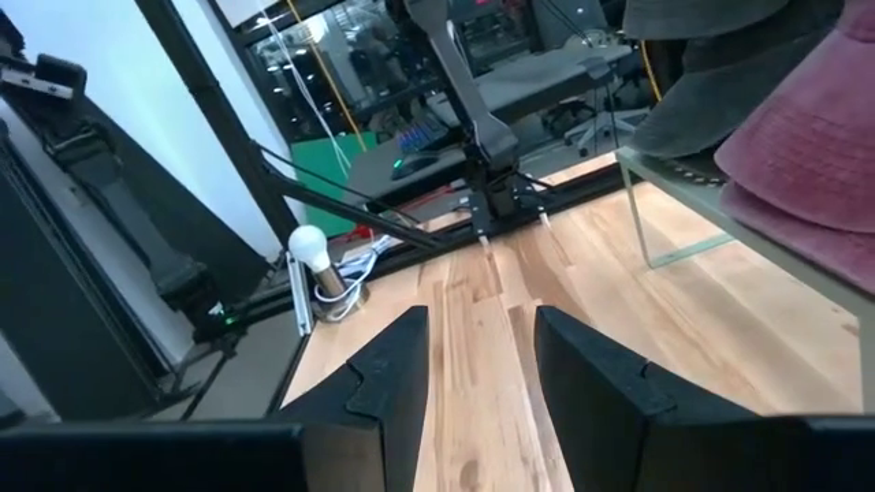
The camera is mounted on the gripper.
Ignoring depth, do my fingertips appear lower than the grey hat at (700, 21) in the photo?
yes
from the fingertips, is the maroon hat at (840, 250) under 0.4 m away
yes
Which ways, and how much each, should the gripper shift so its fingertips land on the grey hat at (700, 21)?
0.170 m to the right / 0.096 m up / 0.253 m forward
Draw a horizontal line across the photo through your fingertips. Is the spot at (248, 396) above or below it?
below
